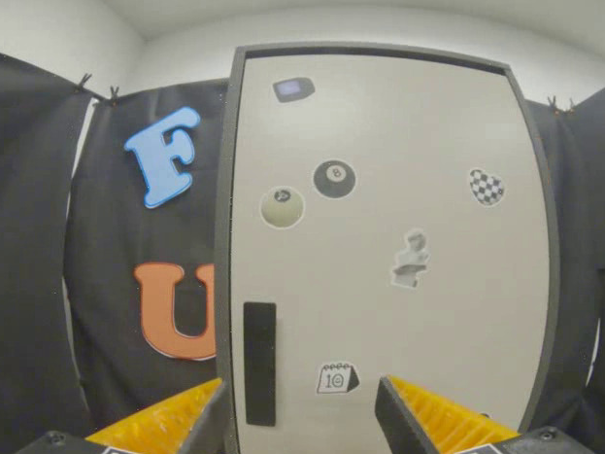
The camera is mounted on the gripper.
(1) Camera distance of the spot at (105, 321)? A rough figure will do.
Solution: 88 centimeters
(2) Which has the lower depth value, the spot at (282, 360) or the spot at (167, 349)?
Solution: the spot at (282, 360)
(3) How far off is the spot at (401, 244) from whoever took this picture? A rough figure will do.
Solution: 32 centimeters
(4) Given 15 centimeters, is the spot at (230, 121) nearer the camera than that?
Solution: no
(5) distance camera the spot at (374, 169)
A rough figure will do.
Solution: 34 centimeters
(6) The spot at (515, 149) — depth? A rough figure will do.
Solution: 34 centimeters
(7) how far is it the spot at (230, 121) to the spot at (401, 244)
A rough figure will do.
Solution: 27 centimeters
